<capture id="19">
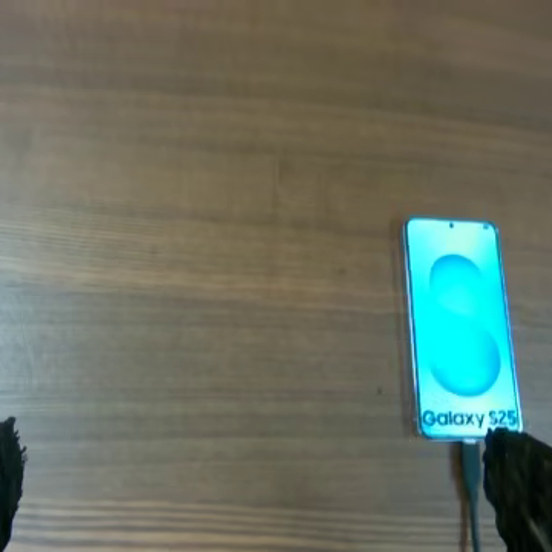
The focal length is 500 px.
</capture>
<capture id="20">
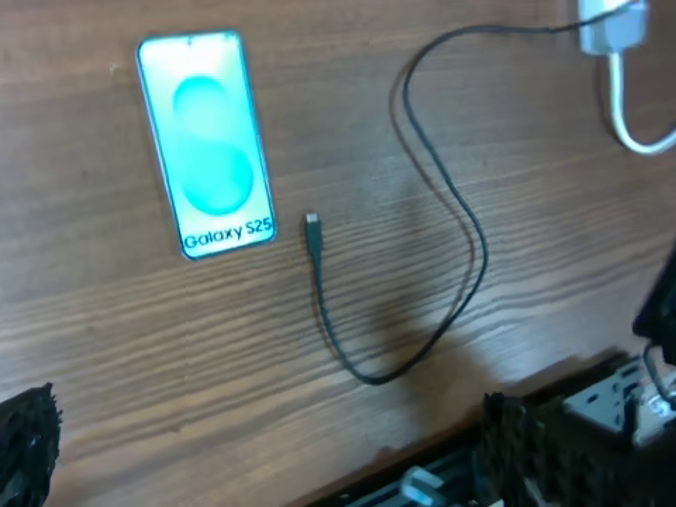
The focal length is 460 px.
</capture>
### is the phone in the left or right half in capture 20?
left

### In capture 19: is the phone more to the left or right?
right

